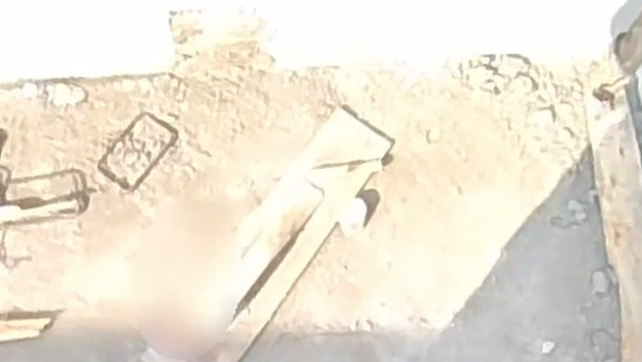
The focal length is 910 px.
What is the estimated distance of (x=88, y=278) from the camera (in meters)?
1.37

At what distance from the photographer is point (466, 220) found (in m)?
1.41

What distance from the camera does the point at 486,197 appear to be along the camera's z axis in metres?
1.42

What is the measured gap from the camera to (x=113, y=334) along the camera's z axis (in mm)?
1354

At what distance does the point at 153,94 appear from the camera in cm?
145.6

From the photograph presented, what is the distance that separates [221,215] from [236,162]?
92 millimetres

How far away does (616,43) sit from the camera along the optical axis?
4.758 feet

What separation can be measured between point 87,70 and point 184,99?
0.582ft

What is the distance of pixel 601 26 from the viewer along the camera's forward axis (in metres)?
1.45

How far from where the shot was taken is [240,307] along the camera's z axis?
135.6cm

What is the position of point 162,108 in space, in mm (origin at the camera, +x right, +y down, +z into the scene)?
(-254, -116, 1454)

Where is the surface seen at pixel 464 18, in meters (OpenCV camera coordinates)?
(0.229, -0.259, 1.468)

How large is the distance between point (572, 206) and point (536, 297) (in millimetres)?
156

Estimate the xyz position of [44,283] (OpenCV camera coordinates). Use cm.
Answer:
(-41.7, 15.4, 136.1)

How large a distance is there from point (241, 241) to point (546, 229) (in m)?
0.47

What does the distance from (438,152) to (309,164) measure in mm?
205

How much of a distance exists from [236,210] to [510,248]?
0.43 metres

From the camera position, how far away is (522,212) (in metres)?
1.42
